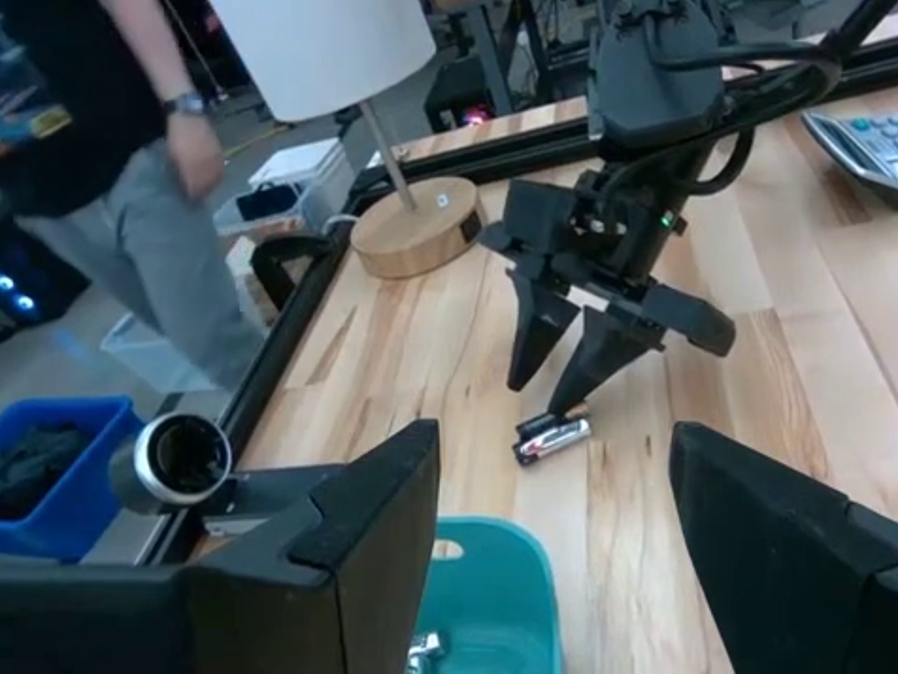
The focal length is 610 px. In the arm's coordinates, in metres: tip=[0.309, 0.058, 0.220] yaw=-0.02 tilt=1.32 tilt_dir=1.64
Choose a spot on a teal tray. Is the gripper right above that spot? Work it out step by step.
Teal tray: pixel (489, 608)
Spot straight below the gripper: below the image
Gap right in the image ≈ -0.081 m
Gap up in the image ≈ 0.088 m
Image right, in the arm's axes = (cos(yaw), sin(yaw)) = (cos(-0.02), sin(-0.02)) = (1.000, -0.020)
Image up, in the arm's axes = (-sin(yaw), cos(yaw)) = (0.020, 1.000)
Move = gap right × image right + gap up × image up = -0.081 × (1.000, -0.020) + 0.088 × (0.020, 1.000) = (-0.079, 0.090) m
Target = tip + move = (0.309, 0.058) + (-0.079, 0.090) = (0.230, 0.148) m
Length of the move = √((-0.079)² + 0.090²) = 0.120 m
Lined up (within 0.02 m)? 0.120 ≥ 0.02, so no
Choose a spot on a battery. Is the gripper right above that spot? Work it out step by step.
Battery: pixel (568, 431)
Spot straight below the gripper: below the image
Gap right in the image ≈ -0.033 m
Gap up in the image ≈ 0.200 m
Image right, in the arm's axes = (cos(yaw), sin(yaw)) = (cos(-0.02), sin(-0.02)) = (1.000, -0.020)
Image up, in the arm's axes = (-sin(yaw), cos(yaw)) = (0.020, 1.000)
Move = gap right × image right + gap up × image up = -0.033 × (1.000, -0.020) + 0.200 × (0.020, 1.000) = (-0.029, 0.201) m
Target = tip + move = (0.309, 0.058) + (-0.029, 0.201) = (0.280, 0.259) m
Length of the move = √((-0.029)² + 0.201²) = 0.203 m
Lined up (within 0.02 m)? 0.203 ≥ 0.02, so no
